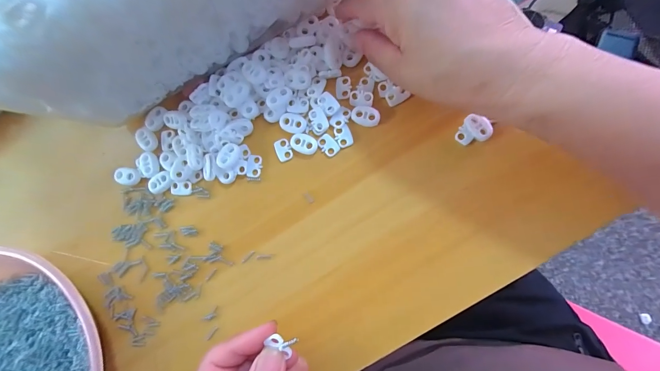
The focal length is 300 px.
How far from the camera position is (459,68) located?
165 mm

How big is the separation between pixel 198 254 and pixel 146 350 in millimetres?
88

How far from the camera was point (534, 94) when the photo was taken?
15.4 centimetres

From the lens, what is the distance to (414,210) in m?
0.23

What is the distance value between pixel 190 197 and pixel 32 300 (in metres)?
0.15

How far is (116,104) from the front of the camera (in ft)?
0.77

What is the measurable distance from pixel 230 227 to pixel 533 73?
0.22 meters

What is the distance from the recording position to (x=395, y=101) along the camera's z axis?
0.773ft

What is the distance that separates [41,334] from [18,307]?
1.35 inches

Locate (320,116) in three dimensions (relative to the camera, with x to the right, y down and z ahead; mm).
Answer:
(-8, -55, 237)

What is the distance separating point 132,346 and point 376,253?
8.46 inches

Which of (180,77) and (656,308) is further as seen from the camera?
(656,308)

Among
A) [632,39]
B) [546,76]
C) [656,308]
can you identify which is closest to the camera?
[546,76]

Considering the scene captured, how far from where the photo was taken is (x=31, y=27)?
0.467 ft

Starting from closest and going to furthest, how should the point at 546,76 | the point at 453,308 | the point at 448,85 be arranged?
the point at 546,76, the point at 448,85, the point at 453,308

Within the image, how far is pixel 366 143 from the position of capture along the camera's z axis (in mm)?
238

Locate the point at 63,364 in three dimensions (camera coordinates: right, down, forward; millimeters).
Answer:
(-206, 139, 233)

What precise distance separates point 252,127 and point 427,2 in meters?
0.15

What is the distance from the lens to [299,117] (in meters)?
0.24

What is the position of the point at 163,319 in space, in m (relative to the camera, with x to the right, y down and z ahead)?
(-0.136, 0.109, 0.245)

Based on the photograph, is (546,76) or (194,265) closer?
(546,76)

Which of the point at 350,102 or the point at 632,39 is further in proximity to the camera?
the point at 632,39

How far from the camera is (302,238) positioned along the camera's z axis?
236 millimetres
